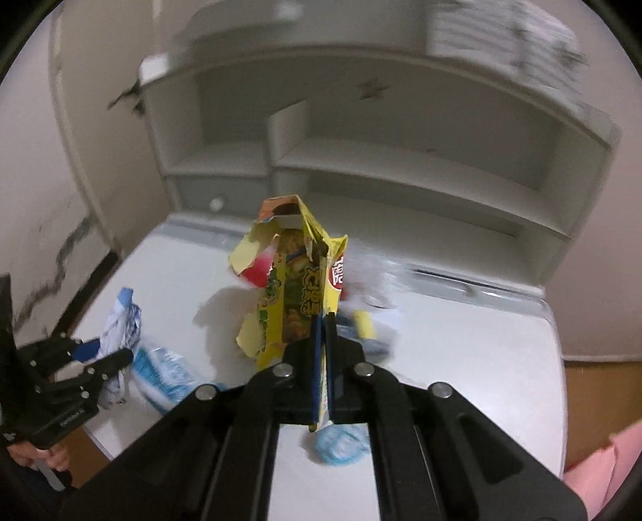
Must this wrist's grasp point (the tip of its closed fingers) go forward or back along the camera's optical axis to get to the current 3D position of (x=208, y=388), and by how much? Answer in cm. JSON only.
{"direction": "back", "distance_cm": 6.2}

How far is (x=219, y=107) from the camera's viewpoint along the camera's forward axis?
403 millimetres

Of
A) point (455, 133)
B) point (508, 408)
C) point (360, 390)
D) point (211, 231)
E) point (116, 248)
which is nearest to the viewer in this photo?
point (360, 390)

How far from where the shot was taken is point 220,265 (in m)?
0.358

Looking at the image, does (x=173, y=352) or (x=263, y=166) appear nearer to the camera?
(x=173, y=352)

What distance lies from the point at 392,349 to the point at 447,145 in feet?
1.112

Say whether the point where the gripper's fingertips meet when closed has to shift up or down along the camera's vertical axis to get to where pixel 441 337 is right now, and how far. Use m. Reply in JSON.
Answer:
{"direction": "down", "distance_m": 0.056}

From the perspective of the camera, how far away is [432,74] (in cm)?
27.1

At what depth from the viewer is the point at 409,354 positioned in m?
0.262

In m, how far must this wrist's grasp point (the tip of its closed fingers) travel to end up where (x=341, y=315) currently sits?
0.145

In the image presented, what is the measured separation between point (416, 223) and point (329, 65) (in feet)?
1.063

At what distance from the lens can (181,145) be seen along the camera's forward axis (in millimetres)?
405

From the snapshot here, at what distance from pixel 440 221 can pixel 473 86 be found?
26.7 cm

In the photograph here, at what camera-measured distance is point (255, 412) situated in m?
0.058

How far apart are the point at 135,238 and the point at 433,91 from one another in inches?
56.30

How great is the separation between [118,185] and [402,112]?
1360 millimetres

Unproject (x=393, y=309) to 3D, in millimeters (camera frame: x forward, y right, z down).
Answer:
(302, 91, 59)

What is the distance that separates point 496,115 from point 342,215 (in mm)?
341

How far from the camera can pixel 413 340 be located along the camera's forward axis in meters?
0.274

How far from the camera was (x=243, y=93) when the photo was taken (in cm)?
37.3

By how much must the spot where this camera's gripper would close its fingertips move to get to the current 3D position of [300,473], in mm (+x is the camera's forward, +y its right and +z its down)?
(43, -22, 166)

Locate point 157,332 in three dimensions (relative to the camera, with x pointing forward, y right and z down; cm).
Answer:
(27.2, -22.4, 9.4)

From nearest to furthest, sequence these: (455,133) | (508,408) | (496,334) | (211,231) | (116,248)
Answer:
1. (508,408)
2. (496,334)
3. (455,133)
4. (211,231)
5. (116,248)

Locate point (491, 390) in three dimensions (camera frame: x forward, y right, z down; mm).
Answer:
(217, 205, 155)

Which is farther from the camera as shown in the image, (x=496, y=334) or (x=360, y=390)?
(x=496, y=334)

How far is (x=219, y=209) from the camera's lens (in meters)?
0.423
